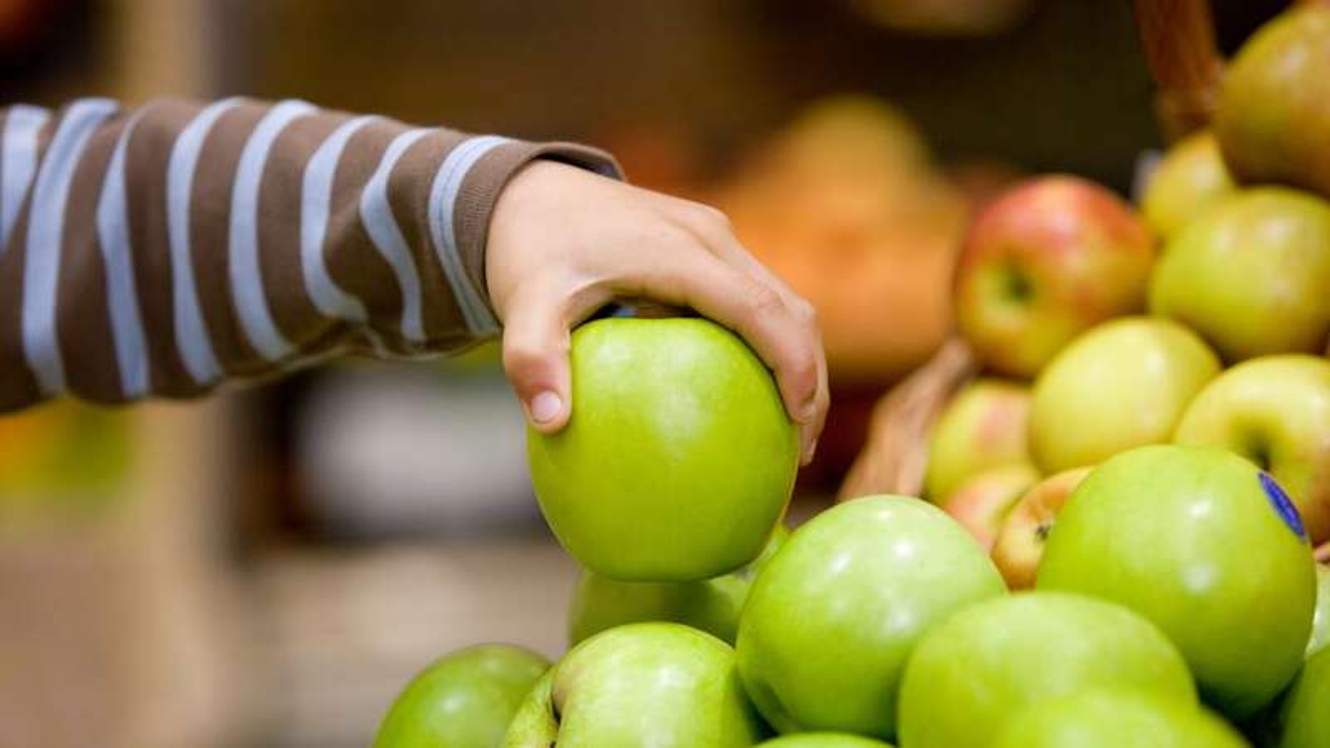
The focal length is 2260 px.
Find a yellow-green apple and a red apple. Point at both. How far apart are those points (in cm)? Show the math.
Yellow-green apple: pixel (1196, 564), depth ≈ 53.6 cm
Red apple: pixel (1048, 270), depth ≈ 89.6 cm
Difference across the image ≈ 9.0 cm
Depth difference = 89.6 - 53.6 = 36.0 cm
Total distance = √(difference across the image² + depth difference²) = √(9.0² + 36.0²) = 37.1 cm
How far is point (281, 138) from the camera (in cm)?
74.2
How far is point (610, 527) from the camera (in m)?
0.58
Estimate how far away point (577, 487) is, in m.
0.58
